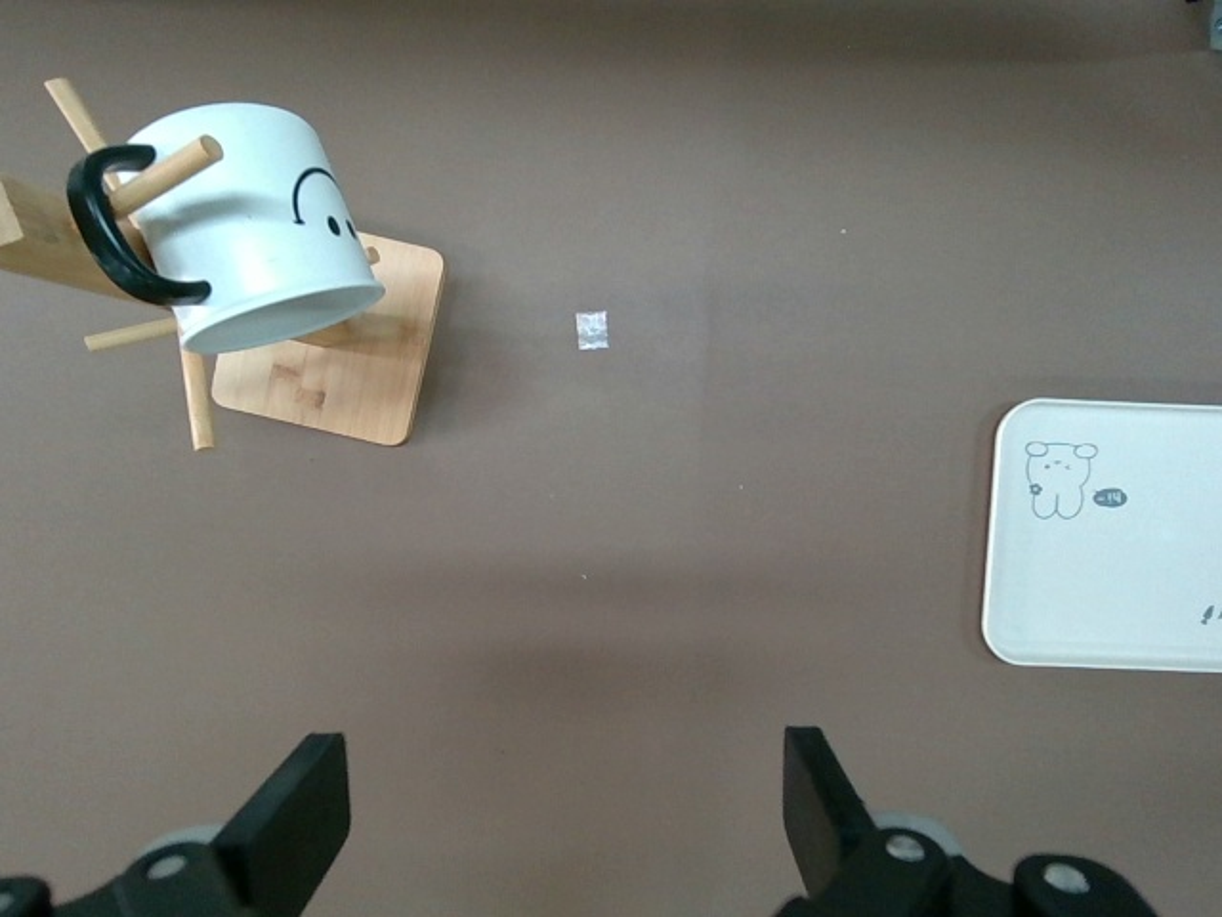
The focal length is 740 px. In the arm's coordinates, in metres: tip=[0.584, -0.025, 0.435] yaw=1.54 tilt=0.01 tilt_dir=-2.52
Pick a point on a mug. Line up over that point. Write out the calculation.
Mug: at (256, 249)
Where the gripper would land: (609, 500)
Gap right in the image ≈ -0.140 m
Gap up in the image ≈ 0.144 m
Image right, in the arm's axes = (cos(yaw), sin(yaw)) = (cos(1.54), sin(1.54)) = (0.031, 1.000)
Image up, in the arm's axes = (-sin(yaw), cos(yaw)) = (-1.000, 0.031)
Move = gap right × image right + gap up × image up = -0.140 × (0.031, 1.000) + 0.144 × (-1.000, 0.031) = (-0.148, -0.136) m
New position = tip + move = (0.584, -0.025) + (-0.148, -0.136) = (0.436, -0.161) m
Distance to move = √((-0.148)² + (-0.136)²) = 0.201 m
Lined up already (within 0.02 m)? 0.201 ≥ 0.02, so no
